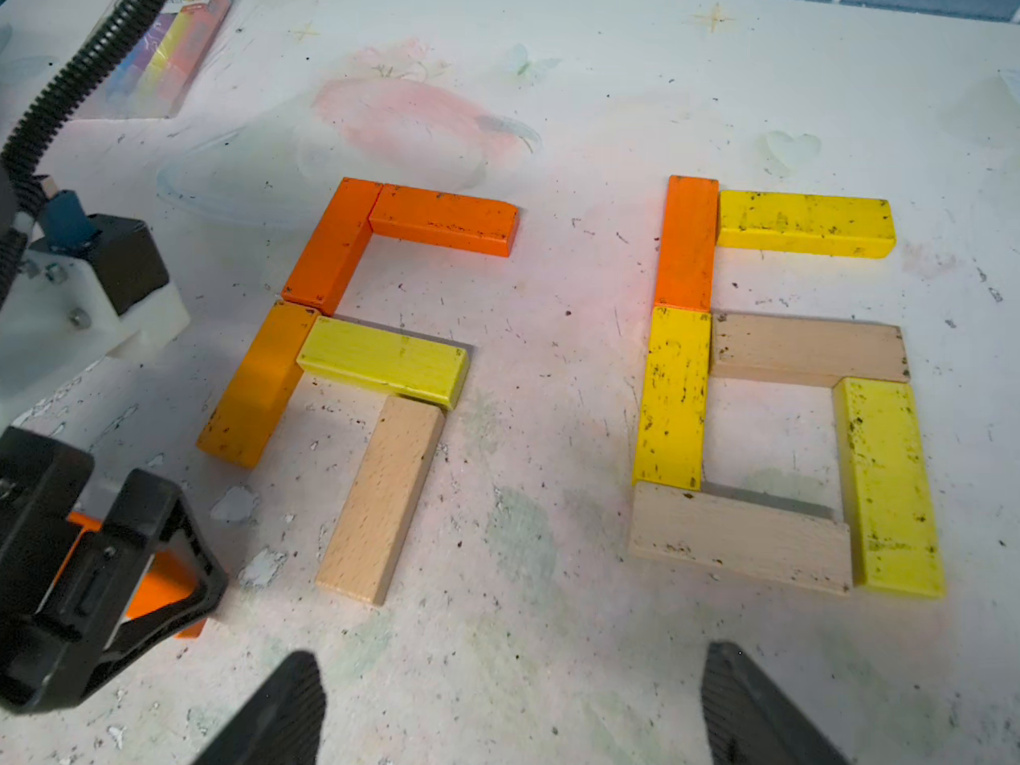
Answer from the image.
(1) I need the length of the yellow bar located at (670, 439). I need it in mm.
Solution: I'd say 88 millimeters.
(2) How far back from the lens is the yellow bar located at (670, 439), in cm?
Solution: It's about 25.6 centimeters away.
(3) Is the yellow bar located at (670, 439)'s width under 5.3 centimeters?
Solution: Yes
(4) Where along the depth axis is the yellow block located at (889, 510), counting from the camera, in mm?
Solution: I'd say 233 millimeters.
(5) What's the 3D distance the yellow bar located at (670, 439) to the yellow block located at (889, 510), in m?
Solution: It's about 0.093 meters.
